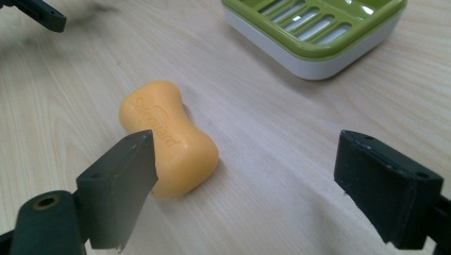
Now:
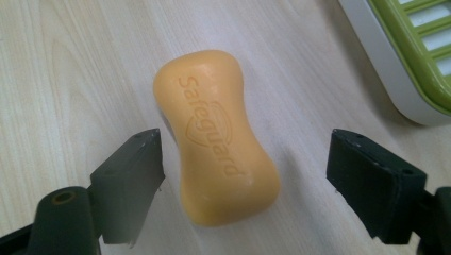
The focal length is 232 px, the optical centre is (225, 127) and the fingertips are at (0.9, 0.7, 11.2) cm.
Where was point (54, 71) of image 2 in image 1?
[56, 137]
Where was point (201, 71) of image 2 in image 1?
[145, 92]
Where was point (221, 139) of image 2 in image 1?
[161, 126]
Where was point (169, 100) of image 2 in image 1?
[126, 116]
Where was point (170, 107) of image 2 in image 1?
[127, 121]
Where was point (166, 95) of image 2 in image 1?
[124, 114]
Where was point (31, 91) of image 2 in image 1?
[39, 156]
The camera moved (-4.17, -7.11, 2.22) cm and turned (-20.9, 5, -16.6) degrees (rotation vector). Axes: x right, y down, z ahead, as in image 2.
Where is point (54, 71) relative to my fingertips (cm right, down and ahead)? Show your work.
Same point in image 1: (56, 137)
Lens distortion: small
With the camera's turn undone = (56, 137) rotated by (20.9, -5, 16.6) degrees = (22, -15)
Disparity in y = -15 - 71 = -86 px
Pixels from centre = -15 - 127 = -142 px
Depth = (focal length * move down - pixels from centre * move ahead) / disparity = (232 * (-7.11) - (-142) * 2.22) / (-86) = (-1649.52 - (-315.24)) / (-86) = -1334.28 / (-86) = 15.5 cm
Right of the camera = (x - centre x) * depth / focal length = (54 - 225) * 15.5 / 232 = -11.4 cm
Down from the camera = (y - centre y) * depth / focal length = (71 - 127) * 15.5 / 232 = -3.7 cm
From the fingertips = (right, down, depth) - fingertips = (-11.4, -3.7, 15.5) - (0.9, 0.7, 11.2) = (-12.3, -4.4, 4.3) cm
Would closing now pinch that exact spot? no
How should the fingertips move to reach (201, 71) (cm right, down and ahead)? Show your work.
Same point in image 1: (145, 92)
Lens distortion: small
With the camera's turn undone = (145, 92) rotated by (20.9, -5, 16.6) degrees = (137, -37)
Disparity in y = -37 - 71 = -108 px
Pixels from centre = -37 - 127 = -164 px
Depth = (focal length * move down - pixels from centre * move ahead) / disparity = (232 * (-7.11) - (-164) * 2.22) / (-108) = (-1649.52 - (-364.08)) / (-108) = -1285.44 / (-108) = 11.9 cm
Right of the camera = (x - centre x) * depth / focal length = (201 - 225) * 11.9 / 232 = -1.2 cm
Down from the camera = (y - centre y) * depth / focal length = (71 - 127) * 11.9 / 232 = -2.9 cm
From the fingertips = (right, down, depth) - fingertips = (-1.2, -2.9, 11.9) - (0.9, 0.7, 11.2) = (-2.1, -3.6, 0.7) cm
Would closing now pinch that exact spot? no
